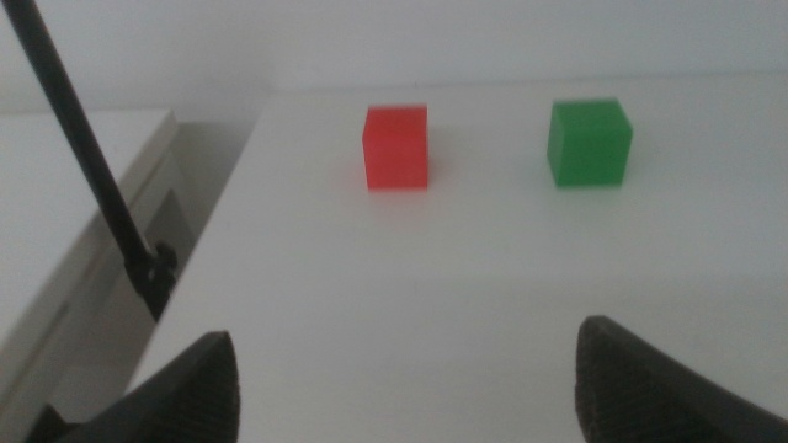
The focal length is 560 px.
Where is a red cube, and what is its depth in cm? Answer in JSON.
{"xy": [394, 147], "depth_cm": 42.8}
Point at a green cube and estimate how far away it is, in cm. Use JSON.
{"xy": [590, 143], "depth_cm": 41.9}
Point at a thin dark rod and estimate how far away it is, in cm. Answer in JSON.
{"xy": [92, 166], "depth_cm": 42.0}
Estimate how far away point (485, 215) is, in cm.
43.1
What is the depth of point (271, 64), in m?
0.61
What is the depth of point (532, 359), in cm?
32.5
